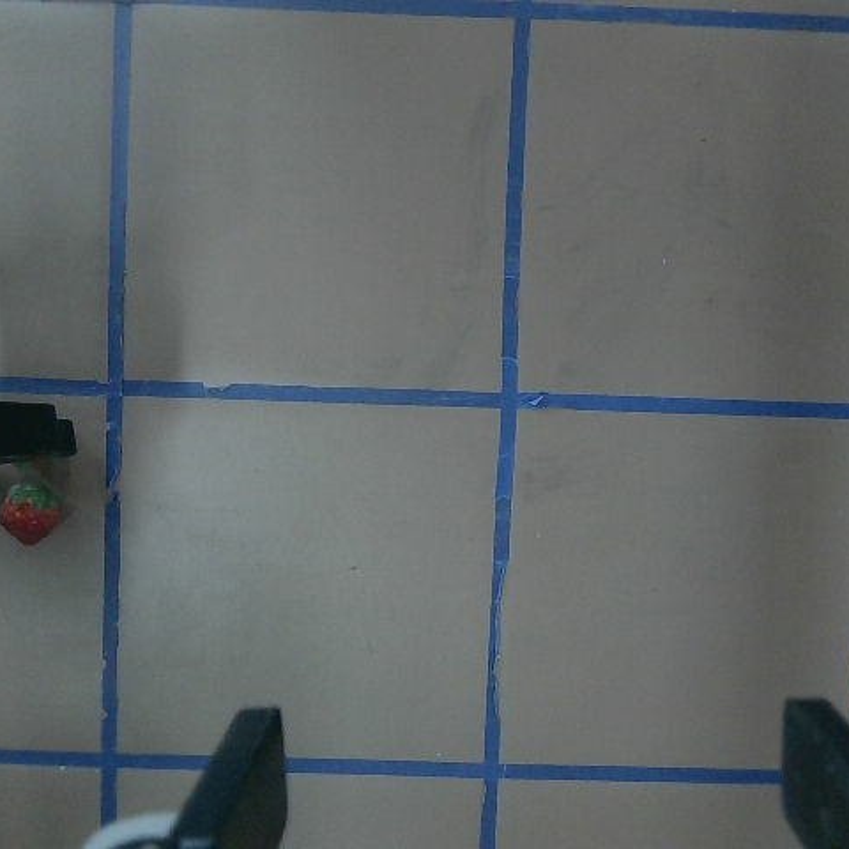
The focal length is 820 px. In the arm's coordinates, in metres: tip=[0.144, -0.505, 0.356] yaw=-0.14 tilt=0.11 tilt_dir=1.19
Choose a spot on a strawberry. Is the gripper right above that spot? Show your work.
Strawberry: at (29, 512)
Going straight down, the gripper lands at: (477, 522)
Offset right in the image ≈ -0.263 m
Offset up in the image ≈ 0.014 m
Image right, in the arm's axes = (cos(yaw), sin(yaw)) = (cos(-0.14), sin(-0.14)) = (0.990, -0.140)
Image up, in the arm's axes = (-sin(yaw), cos(yaw)) = (0.140, 0.990)
Move = offset right × image right + offset up × image up = -0.263 × (0.990, -0.140) + 0.014 × (0.140, 0.990) = (-0.258, 0.051) m
Target = tip + move = (0.144, -0.505) + (-0.258, 0.051) = (-0.114, -0.454) m
Length of the move = √((-0.258)² + 0.051²) = 0.263 m
Lined up (within 0.02 m)? 0.263 ≥ 0.02, so no
